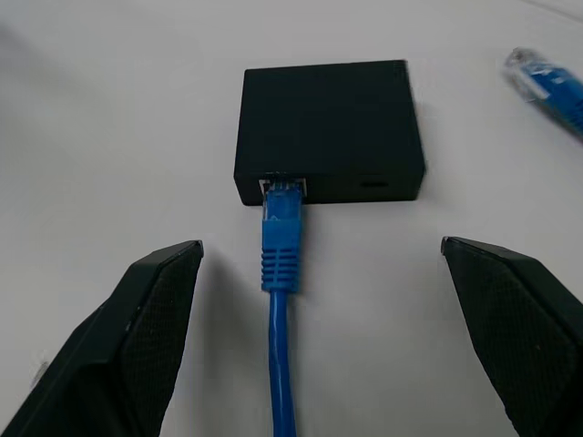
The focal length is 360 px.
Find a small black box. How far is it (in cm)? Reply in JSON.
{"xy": [332, 127], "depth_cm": 11.2}
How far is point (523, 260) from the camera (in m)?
0.072
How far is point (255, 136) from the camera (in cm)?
11.3
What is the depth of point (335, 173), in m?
0.105
